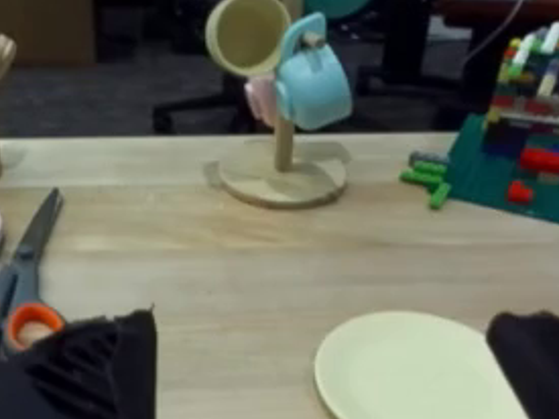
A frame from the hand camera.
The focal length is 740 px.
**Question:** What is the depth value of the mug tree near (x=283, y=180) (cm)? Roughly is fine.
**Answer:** 60

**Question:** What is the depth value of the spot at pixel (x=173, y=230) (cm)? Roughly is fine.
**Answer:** 54

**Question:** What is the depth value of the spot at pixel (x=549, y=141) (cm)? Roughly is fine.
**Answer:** 66

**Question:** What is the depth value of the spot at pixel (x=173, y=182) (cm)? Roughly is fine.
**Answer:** 60

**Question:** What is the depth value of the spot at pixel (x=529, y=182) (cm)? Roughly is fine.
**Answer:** 63

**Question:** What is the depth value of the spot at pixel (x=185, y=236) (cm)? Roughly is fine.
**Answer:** 53

